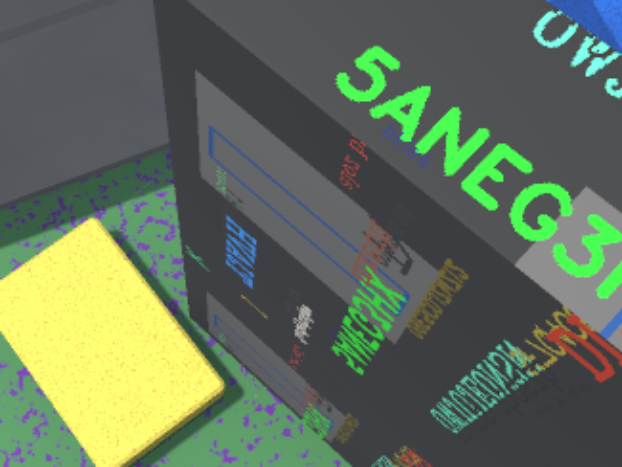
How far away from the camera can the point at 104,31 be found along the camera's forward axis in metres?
0.57

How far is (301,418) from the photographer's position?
19.98 inches

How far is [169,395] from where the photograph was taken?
1.591 feet

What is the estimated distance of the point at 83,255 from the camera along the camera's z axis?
0.51 meters

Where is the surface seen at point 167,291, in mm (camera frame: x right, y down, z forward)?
(-77, 31, 530)

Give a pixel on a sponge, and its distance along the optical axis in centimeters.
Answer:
(102, 347), 49.0 centimeters

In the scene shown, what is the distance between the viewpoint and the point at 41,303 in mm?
496

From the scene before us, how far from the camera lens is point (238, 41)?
23.6 centimetres

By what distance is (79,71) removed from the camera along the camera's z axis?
0.56m

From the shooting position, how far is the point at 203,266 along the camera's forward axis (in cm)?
42.1
